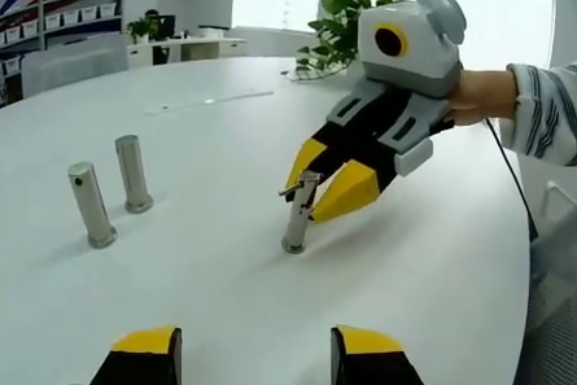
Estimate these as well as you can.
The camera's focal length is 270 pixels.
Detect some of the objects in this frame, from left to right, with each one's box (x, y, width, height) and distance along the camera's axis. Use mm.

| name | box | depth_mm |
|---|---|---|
| white storage bin | [61, 9, 18, 17] | 2800 |
| white storage bin | [80, 5, 19, 17] | 2974 |
| white desk | [127, 36, 121, 33] | 3027 |
| green potted plant | [127, 16, 31, 27] | 2392 |
| black computer monitor | [157, 14, 19, 26] | 2737 |

